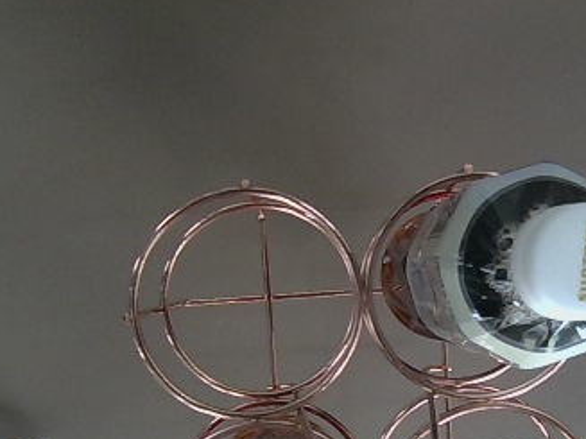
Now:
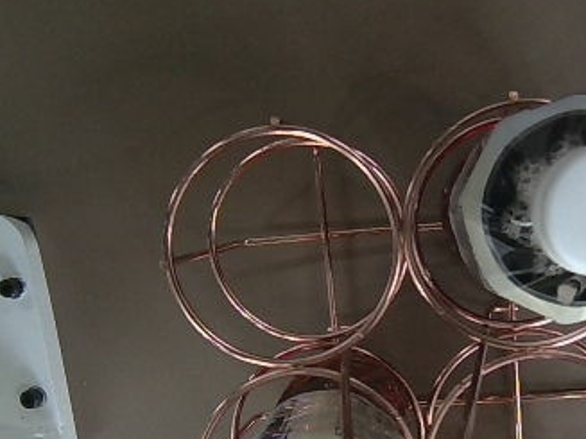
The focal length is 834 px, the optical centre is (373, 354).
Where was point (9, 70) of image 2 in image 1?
[27, 325]
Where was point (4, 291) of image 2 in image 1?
out of view
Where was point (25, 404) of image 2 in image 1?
out of view
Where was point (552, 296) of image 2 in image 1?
moved
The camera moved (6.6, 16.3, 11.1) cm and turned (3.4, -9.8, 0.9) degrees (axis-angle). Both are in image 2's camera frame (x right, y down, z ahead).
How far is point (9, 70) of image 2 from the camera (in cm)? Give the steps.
Same point in image 1: (27, 325)
Lens distortion: small
With the camera's turn undone = (27, 325) rotated by (-3.4, 9.8, -0.9) degrees = (185, 379)
Disparity in y = 379 - 70 = 309 px
Pixels from centre = 379 - 354 = 25 px
Depth = (focal length * move down - pixels from centre * move ahead) / disparity = (834 * 16.3 - 25 * 11.1) / 309 = (13594.2 - 277.5) / 309 = 13316.7 / 309 = 43.1 cm
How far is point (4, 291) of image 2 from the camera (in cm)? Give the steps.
Same point in image 1: out of view, so can't triangulate
Depth ~ 43.7 cm
